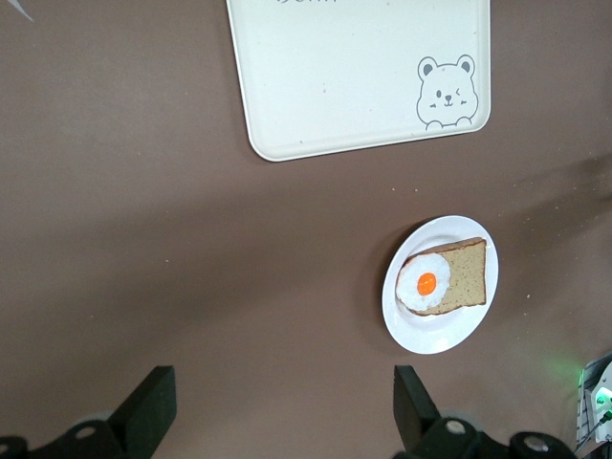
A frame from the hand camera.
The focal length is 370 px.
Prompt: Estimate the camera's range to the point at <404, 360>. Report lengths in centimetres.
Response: approx. 61.2 cm

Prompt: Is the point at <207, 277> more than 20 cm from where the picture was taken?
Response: yes

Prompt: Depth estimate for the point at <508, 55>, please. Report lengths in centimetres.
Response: approx. 57.1 cm

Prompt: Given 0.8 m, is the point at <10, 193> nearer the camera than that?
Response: yes

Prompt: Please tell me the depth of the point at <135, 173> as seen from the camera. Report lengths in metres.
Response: approx. 0.404 m

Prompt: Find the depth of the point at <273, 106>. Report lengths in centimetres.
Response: approx. 44.7 cm

